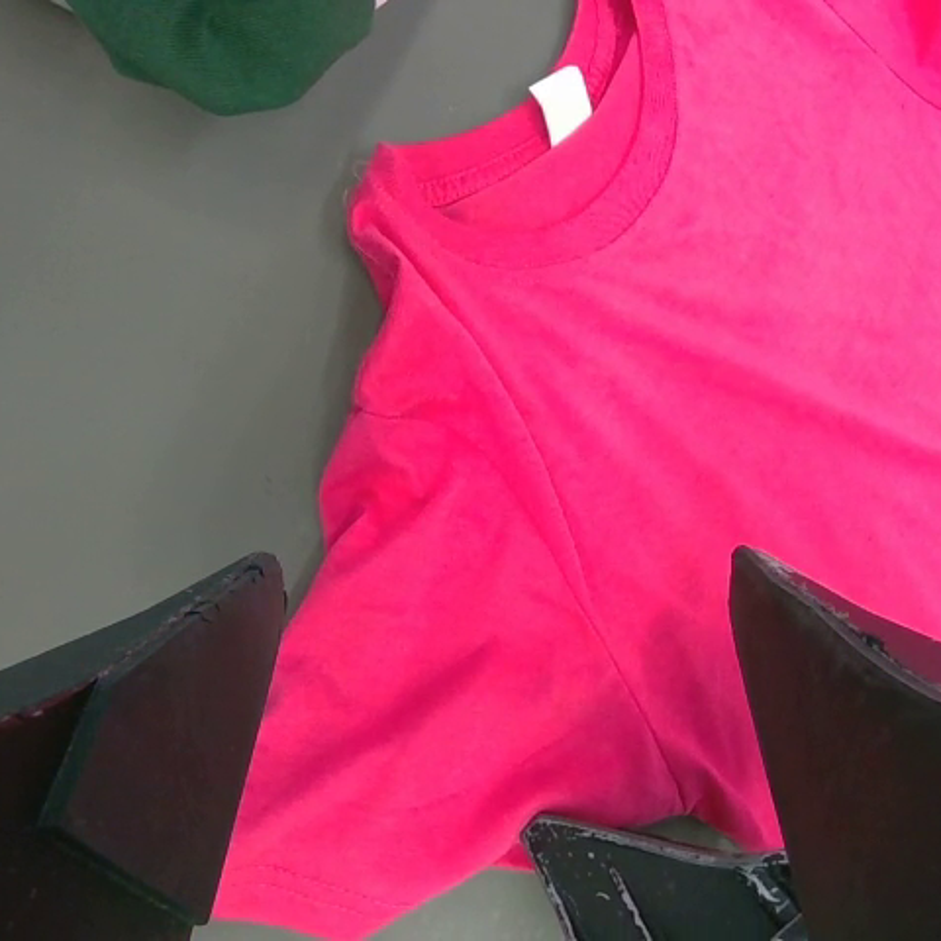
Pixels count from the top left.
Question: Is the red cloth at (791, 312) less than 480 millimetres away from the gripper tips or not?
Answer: yep

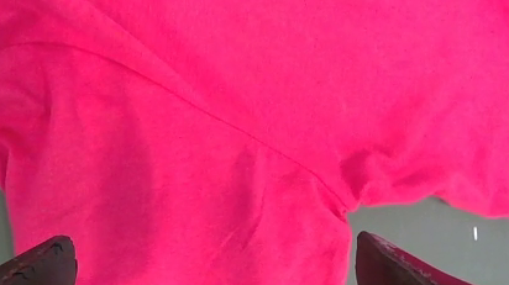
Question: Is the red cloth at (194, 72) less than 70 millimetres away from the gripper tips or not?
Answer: nope

